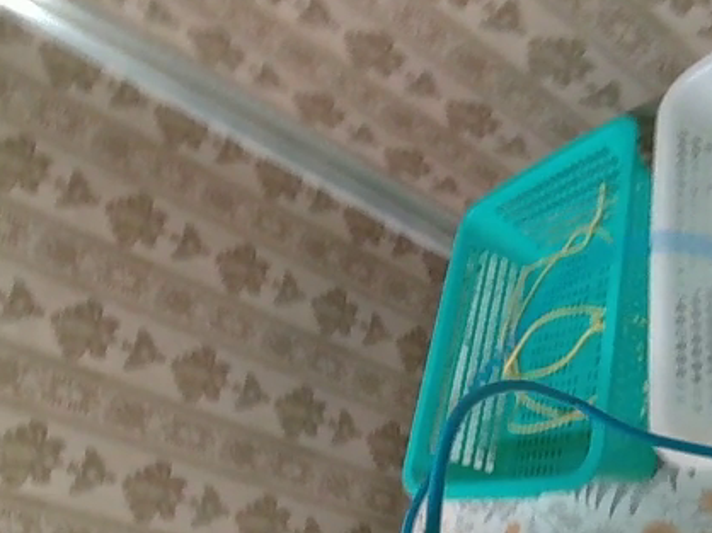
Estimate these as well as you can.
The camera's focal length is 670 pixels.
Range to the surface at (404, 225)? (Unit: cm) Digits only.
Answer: 96.8
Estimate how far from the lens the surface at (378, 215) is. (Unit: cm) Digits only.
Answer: 95.8
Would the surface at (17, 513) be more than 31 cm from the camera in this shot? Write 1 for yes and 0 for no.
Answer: 1
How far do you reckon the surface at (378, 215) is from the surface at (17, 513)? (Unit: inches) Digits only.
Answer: 22.3
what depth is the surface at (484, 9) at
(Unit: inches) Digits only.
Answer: 24.5
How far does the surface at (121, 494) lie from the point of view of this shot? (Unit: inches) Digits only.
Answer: 28.7
